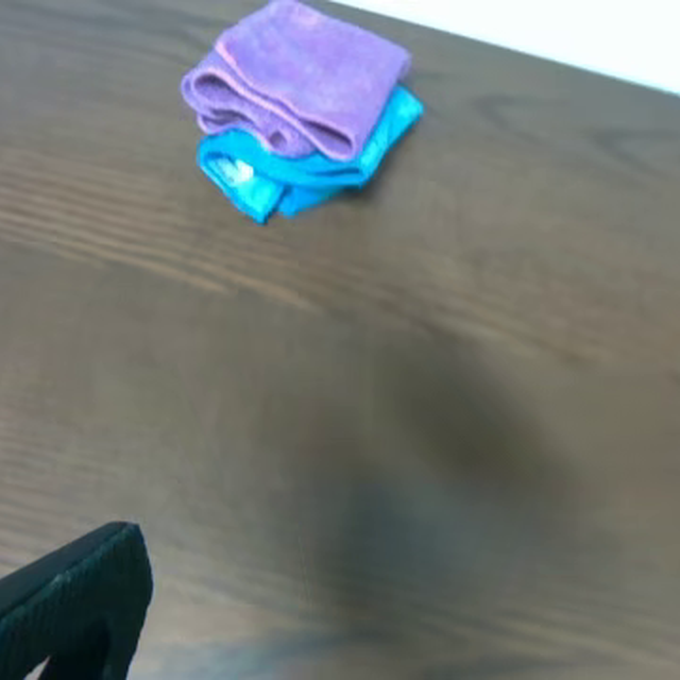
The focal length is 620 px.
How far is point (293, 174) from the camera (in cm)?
40.0
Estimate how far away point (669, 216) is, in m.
0.52
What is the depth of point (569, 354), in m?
0.42
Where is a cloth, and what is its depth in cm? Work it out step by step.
Pixel: (295, 78)
Edge pixels: (213, 51), (377, 119)
Size in the image = √((377 - 213)² + (119 - 51)²) = 178 px
Physical size ≈ 10.6 cm
Distance = focal length × physical size / size in the image = 620 × 10.6 / 178 = 36.9 cm
